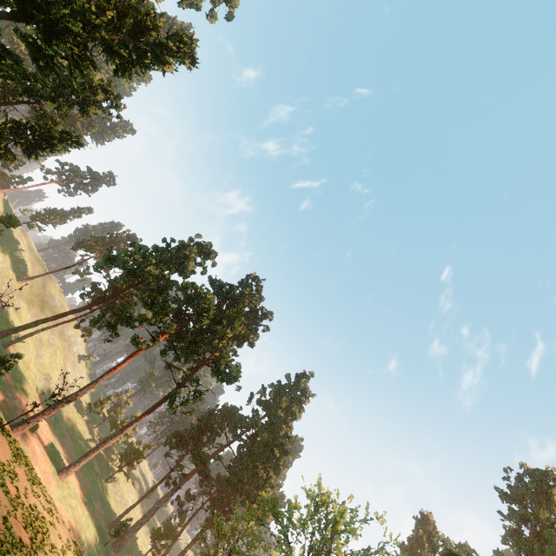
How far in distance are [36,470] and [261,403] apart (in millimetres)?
35443

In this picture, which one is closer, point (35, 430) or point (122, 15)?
point (122, 15)

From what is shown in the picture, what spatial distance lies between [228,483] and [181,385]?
22425mm

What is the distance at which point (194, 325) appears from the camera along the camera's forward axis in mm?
41281

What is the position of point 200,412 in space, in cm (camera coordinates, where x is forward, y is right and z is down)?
(7944, -2222, 3835)

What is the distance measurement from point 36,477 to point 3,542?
15.5m

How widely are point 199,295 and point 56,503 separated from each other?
25475 mm

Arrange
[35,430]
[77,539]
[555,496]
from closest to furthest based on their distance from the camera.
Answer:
[77,539], [35,430], [555,496]

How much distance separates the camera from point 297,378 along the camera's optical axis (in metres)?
62.2

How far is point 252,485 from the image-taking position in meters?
46.2

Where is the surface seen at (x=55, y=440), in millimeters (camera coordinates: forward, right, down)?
(38000, -30459, 22266)

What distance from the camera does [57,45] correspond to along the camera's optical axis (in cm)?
2591

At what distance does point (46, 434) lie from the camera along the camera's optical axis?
36750 millimetres

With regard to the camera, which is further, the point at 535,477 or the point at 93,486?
the point at 535,477

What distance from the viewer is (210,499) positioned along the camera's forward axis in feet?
159

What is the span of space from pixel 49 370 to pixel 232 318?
37704 millimetres

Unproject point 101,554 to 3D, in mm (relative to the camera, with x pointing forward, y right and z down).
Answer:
(33344, -21205, 33187)

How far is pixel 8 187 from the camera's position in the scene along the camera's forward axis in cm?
6341

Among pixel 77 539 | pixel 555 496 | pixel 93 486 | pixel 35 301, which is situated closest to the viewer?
pixel 77 539

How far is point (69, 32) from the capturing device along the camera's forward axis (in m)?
25.4

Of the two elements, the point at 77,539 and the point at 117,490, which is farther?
the point at 117,490

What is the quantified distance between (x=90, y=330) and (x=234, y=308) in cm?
2482

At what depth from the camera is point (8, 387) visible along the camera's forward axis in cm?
3350
